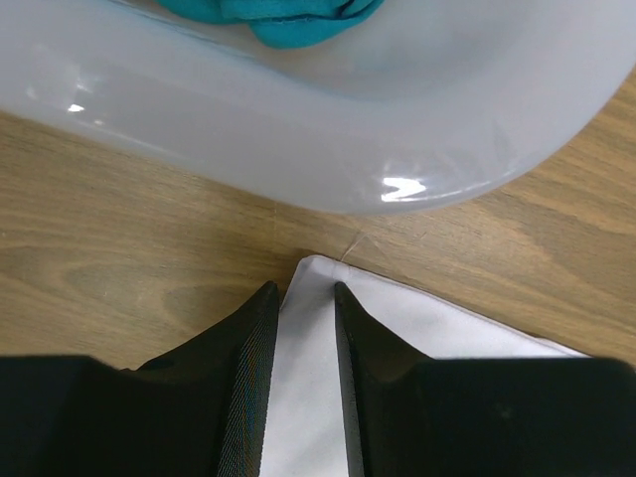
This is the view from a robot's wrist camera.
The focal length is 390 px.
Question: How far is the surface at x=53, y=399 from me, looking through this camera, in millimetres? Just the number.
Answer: 32

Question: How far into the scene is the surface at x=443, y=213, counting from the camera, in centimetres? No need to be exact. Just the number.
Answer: 16

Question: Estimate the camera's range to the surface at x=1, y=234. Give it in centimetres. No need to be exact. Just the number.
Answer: 13

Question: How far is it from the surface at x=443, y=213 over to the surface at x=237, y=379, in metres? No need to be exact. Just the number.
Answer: 0.11

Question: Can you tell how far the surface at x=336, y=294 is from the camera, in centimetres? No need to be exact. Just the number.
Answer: 14

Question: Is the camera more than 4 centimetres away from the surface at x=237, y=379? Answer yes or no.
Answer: yes

